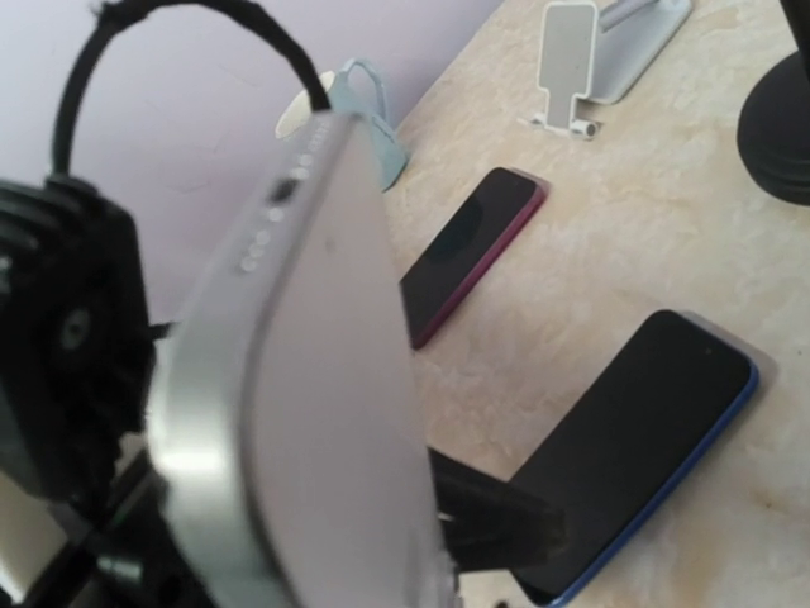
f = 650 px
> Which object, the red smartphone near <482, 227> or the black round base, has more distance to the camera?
From the camera's viewpoint, the farther of the red smartphone near <482, 227> and the black round base is the red smartphone.
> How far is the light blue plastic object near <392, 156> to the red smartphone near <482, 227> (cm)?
The direct distance between the light blue plastic object near <392, 156> and the red smartphone near <482, 227> works out to 18.6 centimeters.
